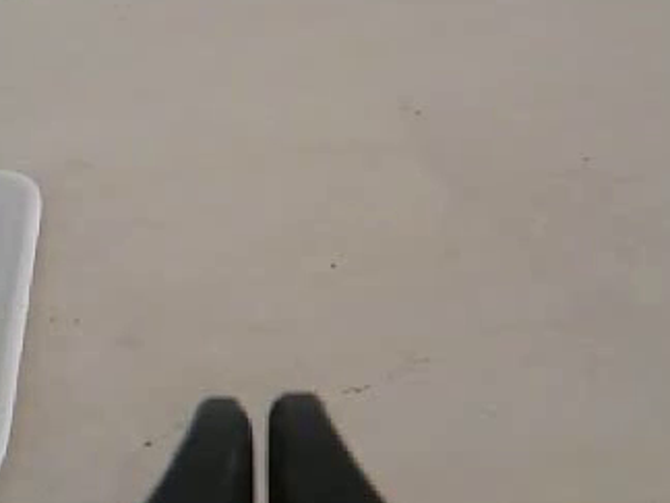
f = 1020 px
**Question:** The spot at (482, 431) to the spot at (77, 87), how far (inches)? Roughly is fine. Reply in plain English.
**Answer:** Best guess: 12 in.

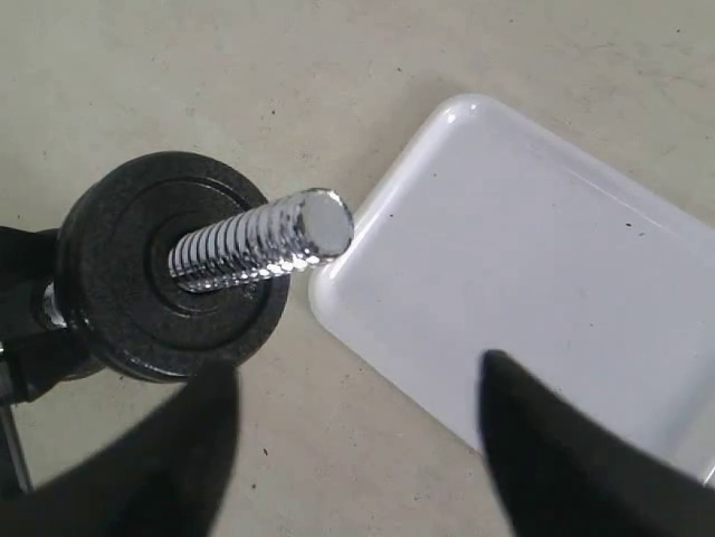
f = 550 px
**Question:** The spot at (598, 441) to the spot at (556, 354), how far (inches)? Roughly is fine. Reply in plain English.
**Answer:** Best guess: 11 in.

